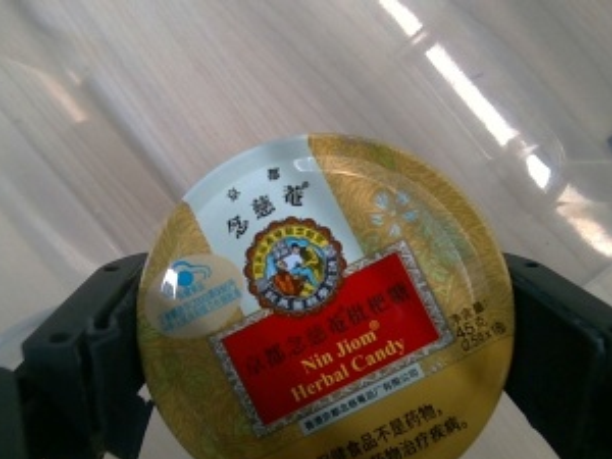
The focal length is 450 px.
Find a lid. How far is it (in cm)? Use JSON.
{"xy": [325, 300], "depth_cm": 7.5}
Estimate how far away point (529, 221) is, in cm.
14.1
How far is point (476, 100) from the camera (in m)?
0.14
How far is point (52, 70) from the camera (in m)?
0.15
